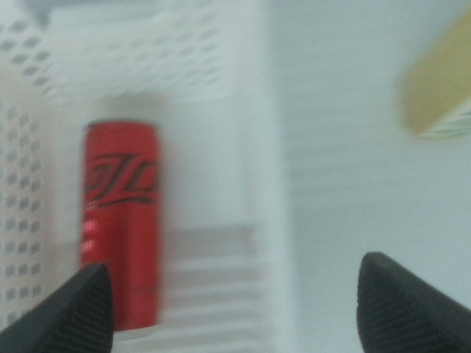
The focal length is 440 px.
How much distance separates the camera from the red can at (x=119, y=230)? ~26.6 centimetres
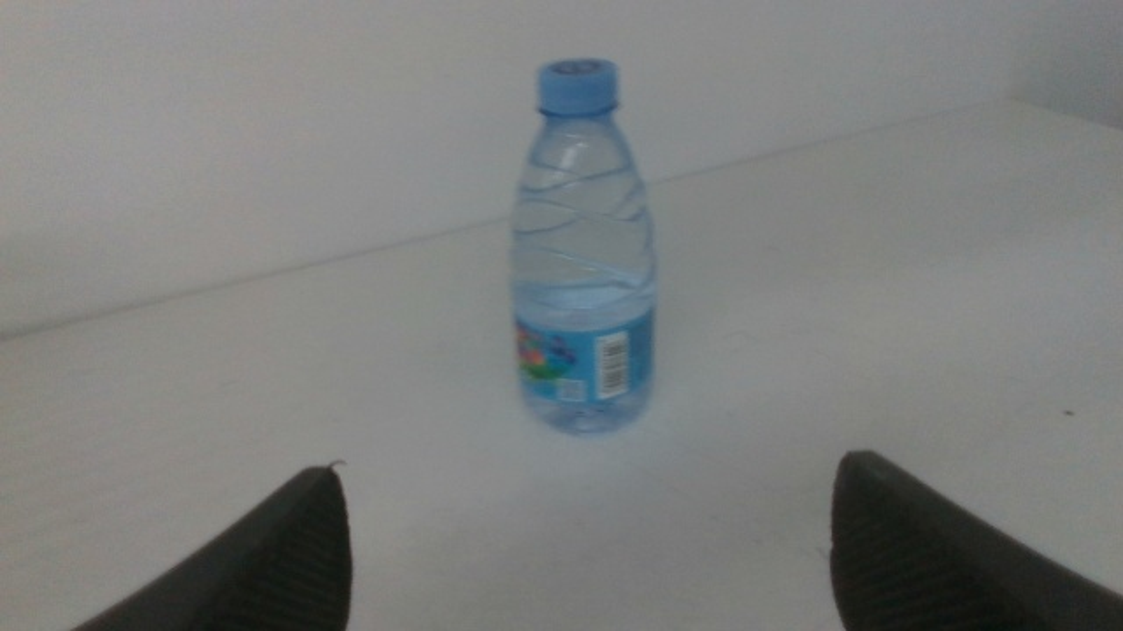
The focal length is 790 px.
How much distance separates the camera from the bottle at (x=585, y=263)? ~32.1 centimetres
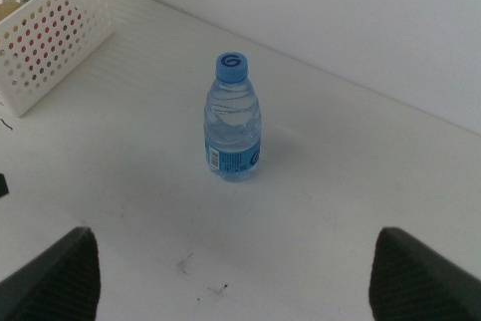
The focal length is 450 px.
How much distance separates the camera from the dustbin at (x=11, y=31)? ~53.9 centimetres
